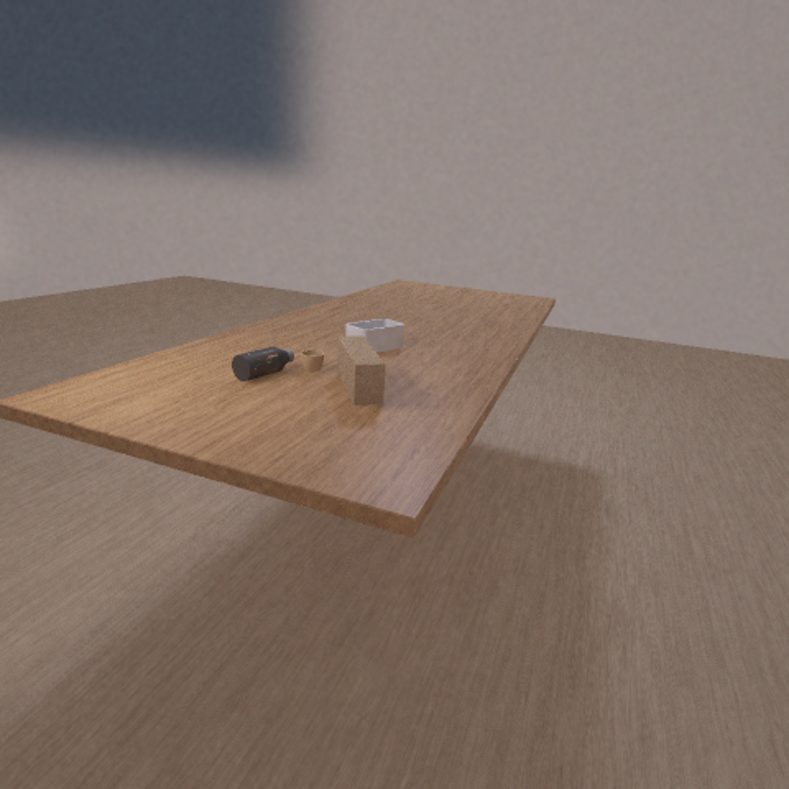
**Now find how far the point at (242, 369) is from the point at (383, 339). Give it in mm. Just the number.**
405

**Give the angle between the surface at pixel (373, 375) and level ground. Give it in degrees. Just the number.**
90

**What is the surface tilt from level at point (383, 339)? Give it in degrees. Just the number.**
90

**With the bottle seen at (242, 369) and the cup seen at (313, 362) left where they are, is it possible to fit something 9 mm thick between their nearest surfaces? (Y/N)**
Y.

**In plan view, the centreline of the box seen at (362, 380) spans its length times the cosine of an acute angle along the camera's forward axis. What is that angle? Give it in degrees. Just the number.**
16

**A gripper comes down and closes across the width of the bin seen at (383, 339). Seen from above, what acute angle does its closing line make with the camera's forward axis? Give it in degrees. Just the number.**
43

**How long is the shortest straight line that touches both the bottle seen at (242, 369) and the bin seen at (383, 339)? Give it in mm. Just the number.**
205

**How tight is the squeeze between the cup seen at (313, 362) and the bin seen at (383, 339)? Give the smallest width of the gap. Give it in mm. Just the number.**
152

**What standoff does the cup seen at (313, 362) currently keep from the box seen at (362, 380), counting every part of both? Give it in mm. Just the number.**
31

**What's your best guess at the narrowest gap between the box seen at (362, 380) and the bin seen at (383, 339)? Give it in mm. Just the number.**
133

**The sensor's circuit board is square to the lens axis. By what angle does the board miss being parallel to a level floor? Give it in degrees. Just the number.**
70

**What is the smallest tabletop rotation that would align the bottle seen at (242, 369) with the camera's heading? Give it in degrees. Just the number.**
34

